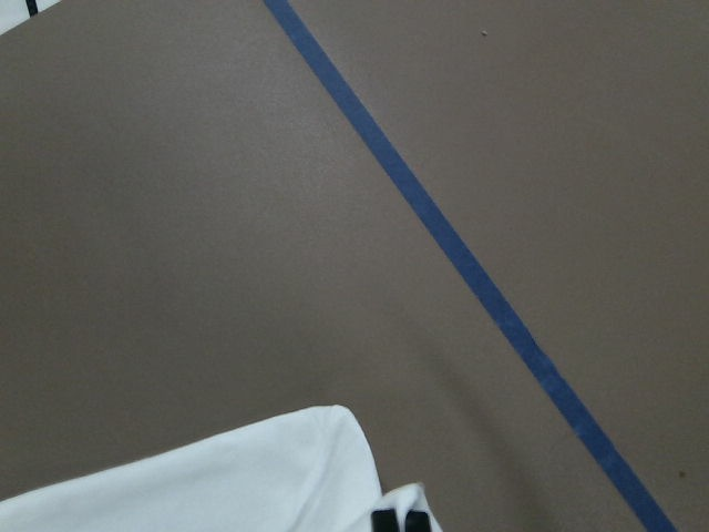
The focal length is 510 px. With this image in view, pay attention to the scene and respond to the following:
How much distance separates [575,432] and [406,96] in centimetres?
16.9

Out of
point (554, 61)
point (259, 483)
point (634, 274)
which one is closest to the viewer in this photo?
point (259, 483)

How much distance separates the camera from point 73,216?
0.772 ft

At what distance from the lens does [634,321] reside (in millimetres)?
225

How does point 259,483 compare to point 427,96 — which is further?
point 427,96

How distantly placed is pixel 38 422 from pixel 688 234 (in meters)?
0.298

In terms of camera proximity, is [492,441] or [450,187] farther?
[450,187]

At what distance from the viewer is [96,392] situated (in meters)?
0.219

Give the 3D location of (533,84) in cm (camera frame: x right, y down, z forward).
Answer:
(8.6, -8.7, 24.9)

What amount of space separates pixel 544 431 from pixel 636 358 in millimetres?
52

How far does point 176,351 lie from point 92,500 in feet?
0.219

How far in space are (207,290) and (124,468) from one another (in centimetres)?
8.0

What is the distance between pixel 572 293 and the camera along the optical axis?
22.8 centimetres

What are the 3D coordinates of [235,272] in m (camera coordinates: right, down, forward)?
(-0.054, 0.003, 0.229)

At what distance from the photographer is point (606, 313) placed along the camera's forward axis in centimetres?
22.6

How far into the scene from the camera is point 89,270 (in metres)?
0.230

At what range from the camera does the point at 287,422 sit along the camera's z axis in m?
0.208

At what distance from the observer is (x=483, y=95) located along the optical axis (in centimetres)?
24.7

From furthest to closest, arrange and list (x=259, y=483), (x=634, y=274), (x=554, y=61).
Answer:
(x=554, y=61)
(x=634, y=274)
(x=259, y=483)

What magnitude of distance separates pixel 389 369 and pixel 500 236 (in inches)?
3.08

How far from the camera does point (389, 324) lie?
0.224 metres

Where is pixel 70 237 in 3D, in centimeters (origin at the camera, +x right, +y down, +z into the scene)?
(-13.0, -1.2, 23.3)

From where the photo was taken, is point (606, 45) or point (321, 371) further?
point (606, 45)
